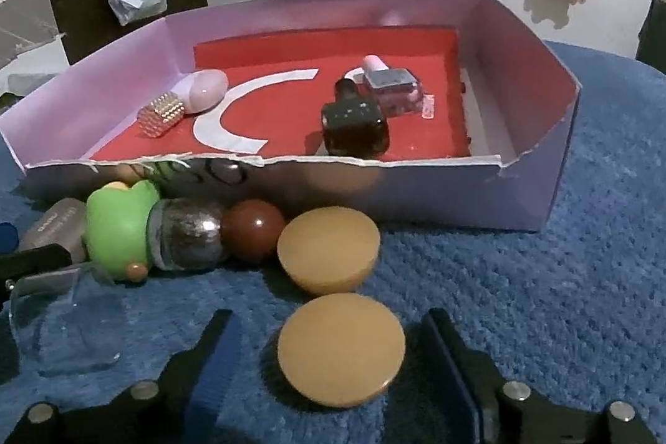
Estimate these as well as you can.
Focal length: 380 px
From where this photo was taken, how far away is the reddish-brown ball (centimetres)? Round it.
Answer: ~15 cm
Does a 1 cm opening suffice to grasp the reddish-brown ball across its width?
Answer: No
For this image, determine the depth of the round tan wooden lid. (in centimetres) Round it.
Answer: ~11 cm
